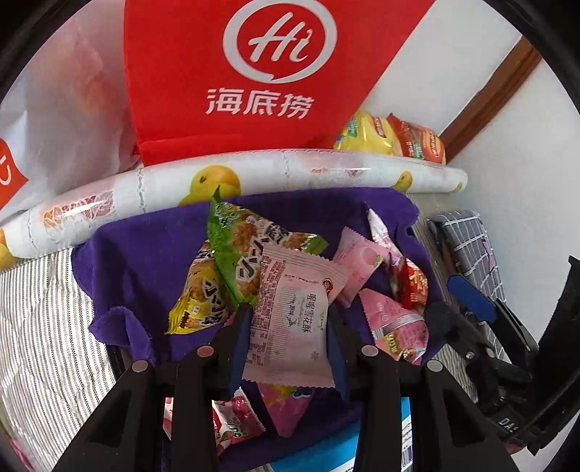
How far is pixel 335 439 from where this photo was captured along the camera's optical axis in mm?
117

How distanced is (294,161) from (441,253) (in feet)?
0.953

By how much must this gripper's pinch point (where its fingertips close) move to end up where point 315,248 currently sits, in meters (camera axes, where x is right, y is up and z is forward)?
(0.019, 0.037, 0.014)

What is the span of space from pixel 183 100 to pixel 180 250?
127 millimetres

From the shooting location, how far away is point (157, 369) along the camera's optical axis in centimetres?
6.9

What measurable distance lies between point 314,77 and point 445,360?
0.377 m

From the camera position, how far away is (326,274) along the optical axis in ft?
0.384

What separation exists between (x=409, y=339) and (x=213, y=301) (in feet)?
0.519

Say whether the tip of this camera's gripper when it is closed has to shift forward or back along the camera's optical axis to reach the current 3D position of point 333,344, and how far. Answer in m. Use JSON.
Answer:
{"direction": "back", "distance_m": 0.041}

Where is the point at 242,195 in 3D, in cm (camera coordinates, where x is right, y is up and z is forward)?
(-3.7, 4.8, 18.3)

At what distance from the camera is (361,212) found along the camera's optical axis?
9.59 inches

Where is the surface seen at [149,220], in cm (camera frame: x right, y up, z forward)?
(-10.8, 2.5, 15.2)

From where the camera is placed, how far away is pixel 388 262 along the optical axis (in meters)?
0.226

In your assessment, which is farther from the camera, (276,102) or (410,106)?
(410,106)

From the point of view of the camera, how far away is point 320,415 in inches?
5.69

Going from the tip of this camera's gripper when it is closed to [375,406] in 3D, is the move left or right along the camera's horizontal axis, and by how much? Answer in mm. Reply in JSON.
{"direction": "right", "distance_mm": 26}

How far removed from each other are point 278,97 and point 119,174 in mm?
149

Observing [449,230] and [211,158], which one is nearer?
[211,158]

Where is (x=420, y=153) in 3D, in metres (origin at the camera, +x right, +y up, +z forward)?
(0.273, 0.201, 0.361)

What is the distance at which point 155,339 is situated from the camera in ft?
0.440

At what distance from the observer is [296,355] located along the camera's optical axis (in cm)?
9.9

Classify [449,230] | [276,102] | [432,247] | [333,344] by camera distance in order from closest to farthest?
[333,344]
[276,102]
[449,230]
[432,247]

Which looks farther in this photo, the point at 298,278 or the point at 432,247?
the point at 432,247

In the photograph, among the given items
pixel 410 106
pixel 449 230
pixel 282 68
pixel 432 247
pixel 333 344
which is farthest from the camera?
pixel 410 106

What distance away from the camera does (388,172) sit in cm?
24.7

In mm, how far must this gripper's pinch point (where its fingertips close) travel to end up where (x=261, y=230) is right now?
52

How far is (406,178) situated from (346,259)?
164 millimetres
